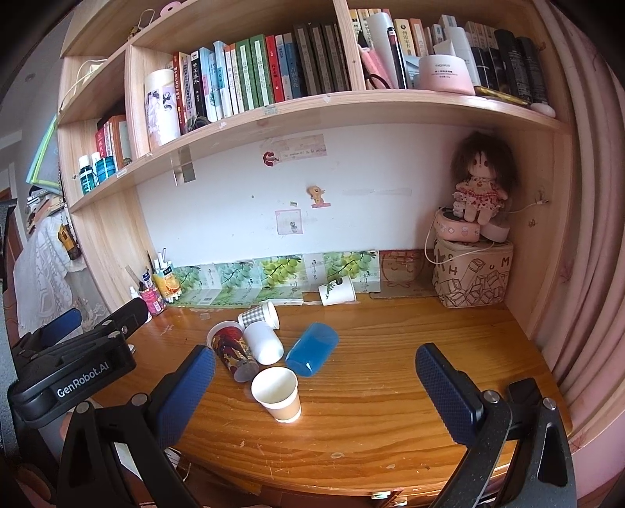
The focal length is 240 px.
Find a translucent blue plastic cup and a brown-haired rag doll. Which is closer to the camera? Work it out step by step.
Translucent blue plastic cup: pixel (315, 344), depth ≈ 44.2 cm
Brown-haired rag doll: pixel (483, 163), depth ≈ 39.9 cm
Depths: 39.9 < 44.2
Closer to the camera: brown-haired rag doll
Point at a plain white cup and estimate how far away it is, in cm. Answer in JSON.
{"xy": [268, 350], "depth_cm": 45.4}
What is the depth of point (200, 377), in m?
0.09
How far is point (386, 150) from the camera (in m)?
0.52
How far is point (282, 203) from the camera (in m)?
0.63
